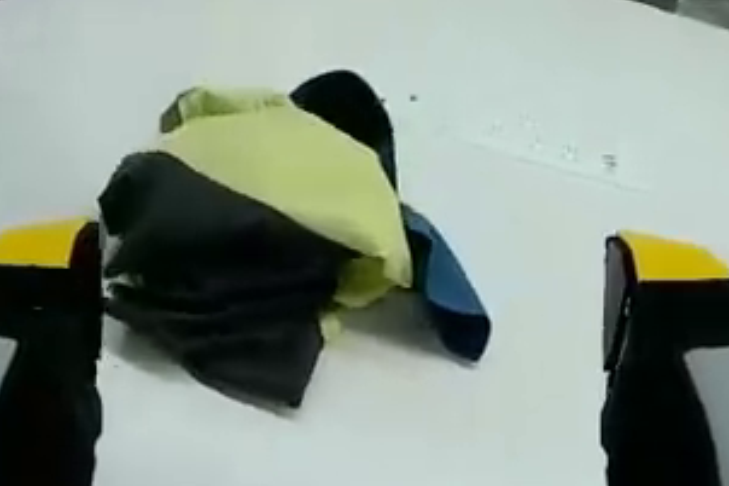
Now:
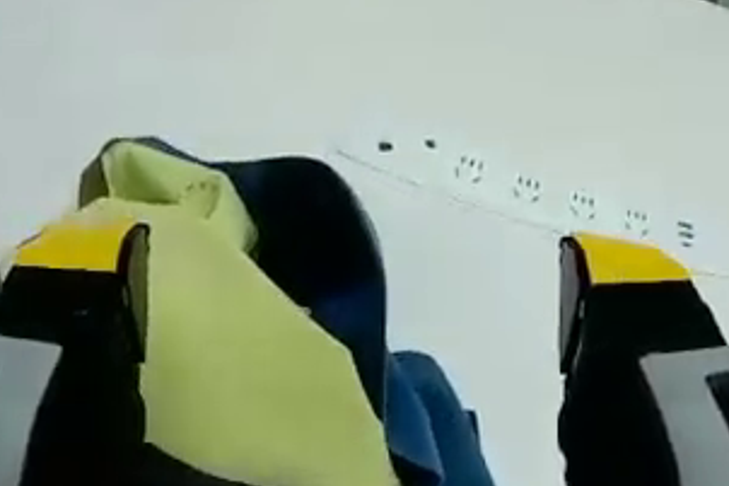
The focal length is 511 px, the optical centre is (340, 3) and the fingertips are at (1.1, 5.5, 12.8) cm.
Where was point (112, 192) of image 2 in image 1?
[187, 125]
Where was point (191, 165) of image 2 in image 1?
[256, 93]
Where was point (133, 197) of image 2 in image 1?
[214, 114]
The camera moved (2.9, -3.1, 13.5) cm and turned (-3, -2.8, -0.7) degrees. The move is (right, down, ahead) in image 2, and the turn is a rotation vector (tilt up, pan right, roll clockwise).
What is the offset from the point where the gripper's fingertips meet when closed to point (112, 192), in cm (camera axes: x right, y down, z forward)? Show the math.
Same point in image 1: (187, 125)
Lens distortion: too large to triangulate
Depth by eye: about 25.7 cm
Right of the camera: about -13.0 cm
Down from the camera: about 10.8 cm
From the fingertips = (right, down, depth) - fingertips = (-13.0, 10.8, 25.7) - (1.1, 5.5, 12.8) = (-14.1, 5.3, 12.9) cm
Is that point where the fingertips would close? no
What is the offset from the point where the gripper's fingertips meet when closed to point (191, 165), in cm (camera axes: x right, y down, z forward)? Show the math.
Same point in image 1: (256, 93)
Lens distortion: too large to triangulate
Depth by eye: about 22.8 cm
Right of the camera: about -7.1 cm
Down from the camera: about 7.7 cm
From the fingertips = (right, down, depth) - fingertips = (-7.1, 7.7, 22.8) - (1.1, 5.5, 12.8) = (-8.2, 2.2, 10.0) cm
Is that point where the fingertips would close? no
